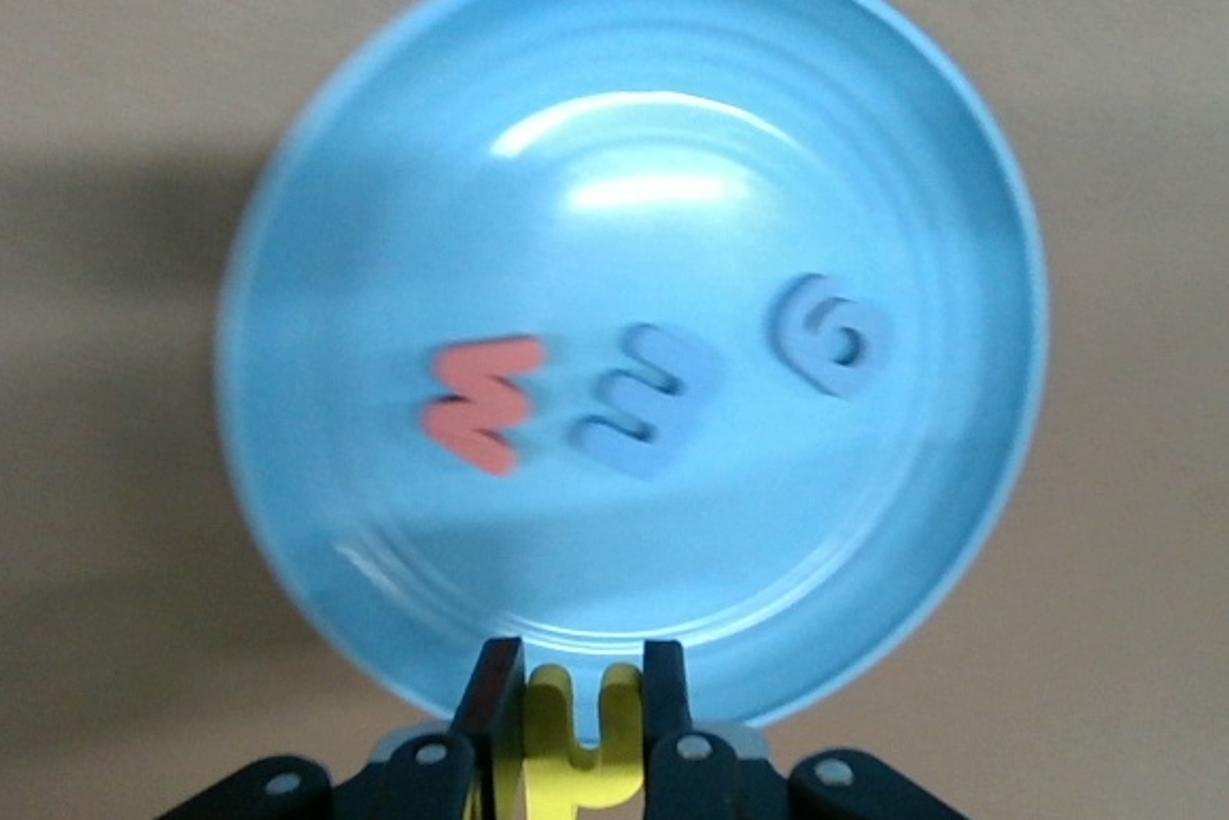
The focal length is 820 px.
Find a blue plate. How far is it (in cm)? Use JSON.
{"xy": [378, 122], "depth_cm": 17.0}
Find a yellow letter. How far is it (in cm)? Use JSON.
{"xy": [572, 780], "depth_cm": 14.3}
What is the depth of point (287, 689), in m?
0.217
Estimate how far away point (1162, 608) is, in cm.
27.9
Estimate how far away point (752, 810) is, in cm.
10.9
